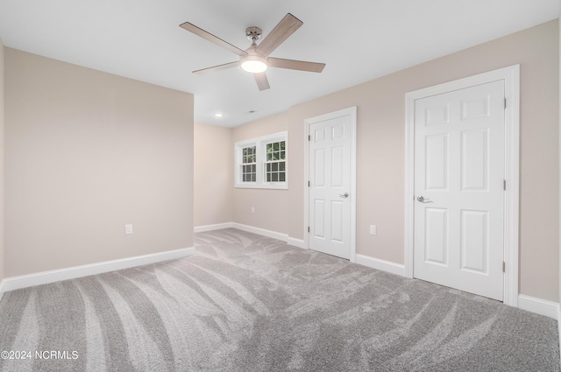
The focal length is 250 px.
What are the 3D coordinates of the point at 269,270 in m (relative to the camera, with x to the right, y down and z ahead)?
(-0.14, 1.10, 3.18)

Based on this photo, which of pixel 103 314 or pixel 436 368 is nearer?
pixel 436 368

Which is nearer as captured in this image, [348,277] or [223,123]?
[348,277]

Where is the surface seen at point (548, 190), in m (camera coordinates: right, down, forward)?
(2.30, 0.04, 2.12)

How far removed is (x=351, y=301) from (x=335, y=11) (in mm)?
2560

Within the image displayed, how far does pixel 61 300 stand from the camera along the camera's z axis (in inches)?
91.9

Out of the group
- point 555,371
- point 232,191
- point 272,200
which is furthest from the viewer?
point 232,191

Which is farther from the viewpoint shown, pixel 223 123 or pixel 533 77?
pixel 223 123

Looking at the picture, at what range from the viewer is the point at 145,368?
149 centimetres

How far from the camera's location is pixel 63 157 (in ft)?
9.40

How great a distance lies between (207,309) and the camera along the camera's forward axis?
2.20 meters

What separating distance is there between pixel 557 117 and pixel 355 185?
200 cm

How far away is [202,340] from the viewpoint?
176 centimetres

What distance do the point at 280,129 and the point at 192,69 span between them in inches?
88.8

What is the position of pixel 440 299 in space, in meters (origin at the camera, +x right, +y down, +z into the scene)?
(1.56, 1.11, 2.40)

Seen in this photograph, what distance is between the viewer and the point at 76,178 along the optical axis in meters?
2.94

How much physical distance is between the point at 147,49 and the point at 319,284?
314cm

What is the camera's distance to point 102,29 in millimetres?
2250

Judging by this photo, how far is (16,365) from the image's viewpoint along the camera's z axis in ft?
4.96

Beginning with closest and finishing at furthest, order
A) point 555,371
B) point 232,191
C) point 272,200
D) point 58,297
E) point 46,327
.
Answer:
point 555,371
point 46,327
point 58,297
point 272,200
point 232,191

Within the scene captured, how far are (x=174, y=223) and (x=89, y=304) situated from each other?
1.58 metres

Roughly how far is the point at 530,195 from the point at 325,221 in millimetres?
2356

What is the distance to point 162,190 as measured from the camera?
3633 millimetres
